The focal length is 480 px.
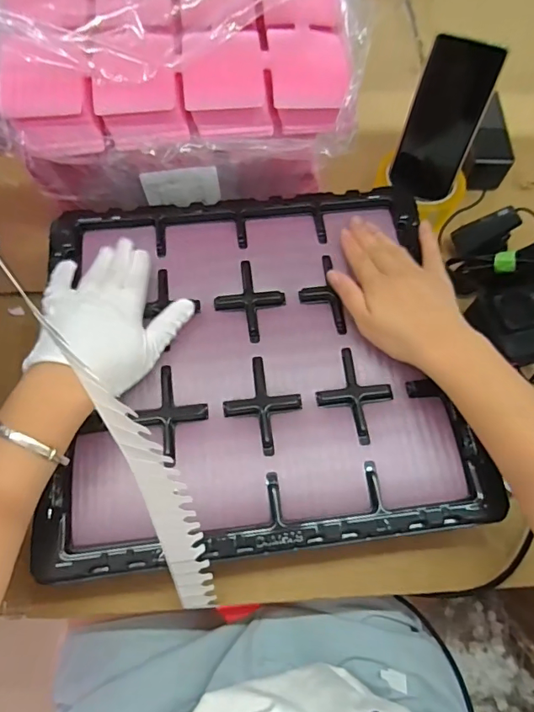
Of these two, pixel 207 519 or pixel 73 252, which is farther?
pixel 73 252

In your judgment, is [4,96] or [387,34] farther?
[387,34]

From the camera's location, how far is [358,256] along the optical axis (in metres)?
0.467

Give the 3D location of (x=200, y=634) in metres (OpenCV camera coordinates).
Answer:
(-0.071, 0.296, 0.505)

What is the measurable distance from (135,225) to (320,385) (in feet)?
0.812

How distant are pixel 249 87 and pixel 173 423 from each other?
12.59 inches

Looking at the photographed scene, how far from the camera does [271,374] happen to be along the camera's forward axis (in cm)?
42.6

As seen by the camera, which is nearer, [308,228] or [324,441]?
[324,441]

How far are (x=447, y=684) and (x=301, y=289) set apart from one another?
431mm

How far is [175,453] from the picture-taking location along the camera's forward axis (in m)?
0.392

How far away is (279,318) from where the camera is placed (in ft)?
1.476

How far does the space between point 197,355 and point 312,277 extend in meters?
0.138

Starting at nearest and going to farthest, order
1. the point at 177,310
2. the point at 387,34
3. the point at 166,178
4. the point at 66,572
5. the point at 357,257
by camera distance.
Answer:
the point at 66,572
the point at 177,310
the point at 357,257
the point at 166,178
the point at 387,34

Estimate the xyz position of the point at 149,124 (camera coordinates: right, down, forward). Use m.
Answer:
(-0.113, -0.222, 0.457)

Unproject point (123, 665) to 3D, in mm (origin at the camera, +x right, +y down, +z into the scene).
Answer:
(-146, 314, 483)

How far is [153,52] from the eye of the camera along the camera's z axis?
1.387ft

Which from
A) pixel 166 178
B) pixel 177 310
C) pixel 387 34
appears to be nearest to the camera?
pixel 177 310

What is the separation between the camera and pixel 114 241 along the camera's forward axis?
474 millimetres

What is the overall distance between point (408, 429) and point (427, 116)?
0.370 m

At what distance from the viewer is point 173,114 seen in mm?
452

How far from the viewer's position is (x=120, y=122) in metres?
0.452

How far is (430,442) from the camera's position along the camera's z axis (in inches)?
15.87

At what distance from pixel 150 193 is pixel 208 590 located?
40.3 centimetres
